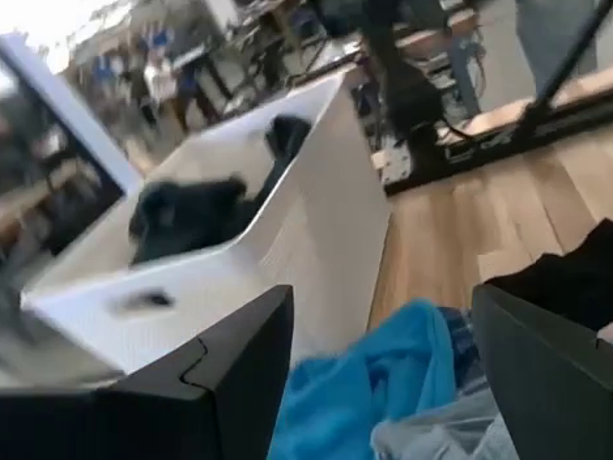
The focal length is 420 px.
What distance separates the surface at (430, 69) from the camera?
59.3 centimetres
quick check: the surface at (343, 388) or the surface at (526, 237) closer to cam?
the surface at (343, 388)
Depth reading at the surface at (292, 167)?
38.8 centimetres
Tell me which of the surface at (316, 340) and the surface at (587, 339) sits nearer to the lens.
the surface at (587, 339)
